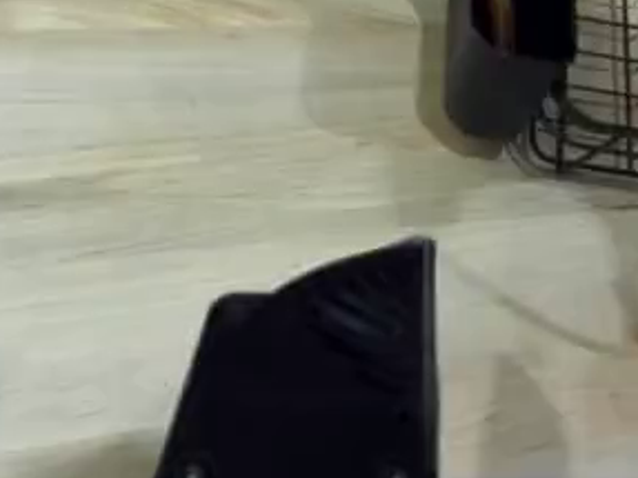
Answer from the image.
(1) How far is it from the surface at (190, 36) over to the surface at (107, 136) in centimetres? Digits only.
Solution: 8.0
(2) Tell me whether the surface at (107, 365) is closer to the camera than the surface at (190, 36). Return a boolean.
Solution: true
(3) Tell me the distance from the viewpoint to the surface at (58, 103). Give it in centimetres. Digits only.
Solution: 47.4
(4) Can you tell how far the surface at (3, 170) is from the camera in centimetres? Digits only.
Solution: 45.8
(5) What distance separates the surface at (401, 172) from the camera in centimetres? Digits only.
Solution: 48.6
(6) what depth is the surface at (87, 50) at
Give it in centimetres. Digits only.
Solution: 48.6
